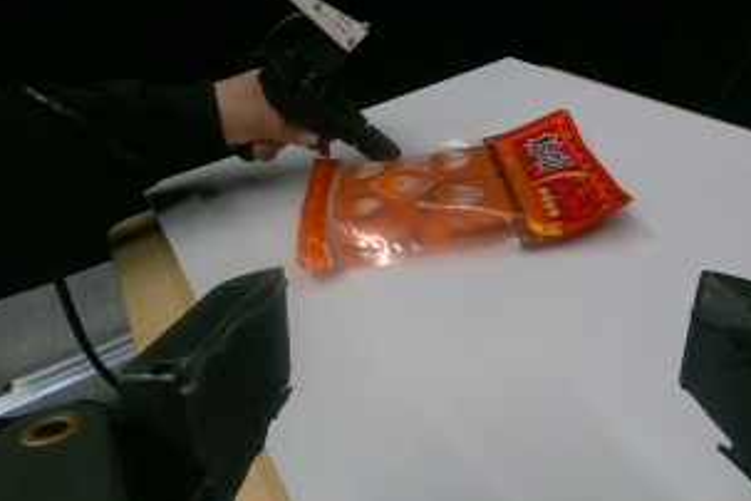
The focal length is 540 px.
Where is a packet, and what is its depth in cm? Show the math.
Location: (519, 184)
Opposite edges: (302, 229), (603, 166)
Span in pixels = sqrt((603 - 302)**2 + (229 - 166)**2) = 308 px
Real span ~ 24.4 cm
Distance = focal length * real span / span in pixels = 540 * 24.4 / 308 = 42.8 cm
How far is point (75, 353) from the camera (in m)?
1.323
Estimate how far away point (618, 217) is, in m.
0.425
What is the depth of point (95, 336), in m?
1.360
